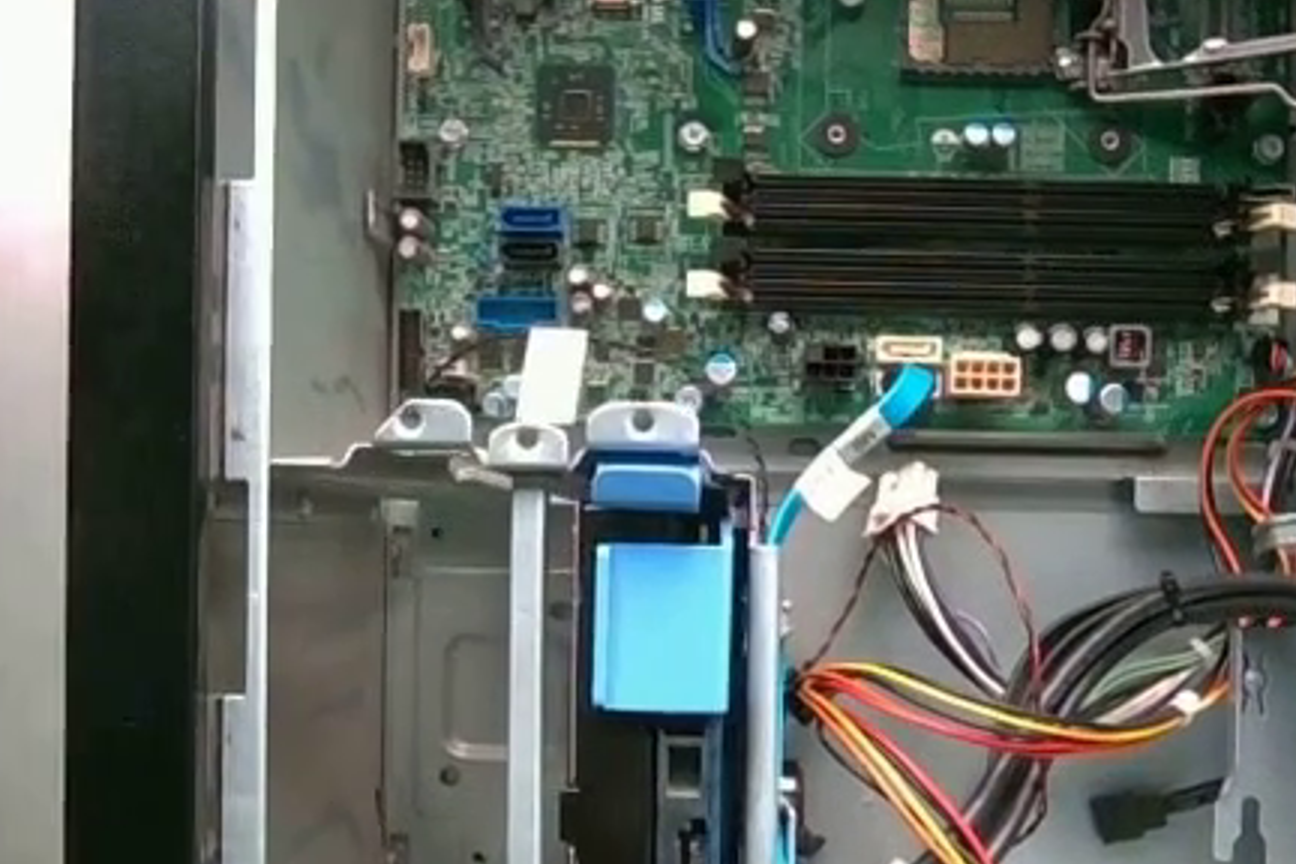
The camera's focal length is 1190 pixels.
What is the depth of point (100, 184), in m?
0.166
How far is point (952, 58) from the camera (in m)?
0.320
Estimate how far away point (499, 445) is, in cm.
18.2
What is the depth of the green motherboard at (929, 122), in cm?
32.4
